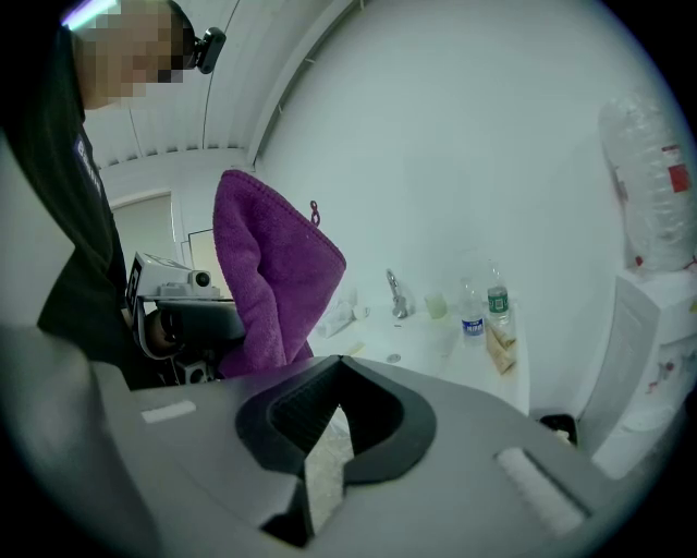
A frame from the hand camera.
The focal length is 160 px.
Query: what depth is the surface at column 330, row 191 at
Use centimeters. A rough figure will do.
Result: About 103 cm from the camera.
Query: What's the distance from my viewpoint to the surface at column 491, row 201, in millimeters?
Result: Roughly 448 mm.
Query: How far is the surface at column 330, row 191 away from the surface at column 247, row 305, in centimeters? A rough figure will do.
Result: It's about 109 cm.
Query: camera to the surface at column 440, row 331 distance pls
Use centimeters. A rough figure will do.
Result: It's roughly 60 cm from the lens.
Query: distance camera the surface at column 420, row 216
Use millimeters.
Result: 668 mm.
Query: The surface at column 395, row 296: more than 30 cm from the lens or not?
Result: Yes
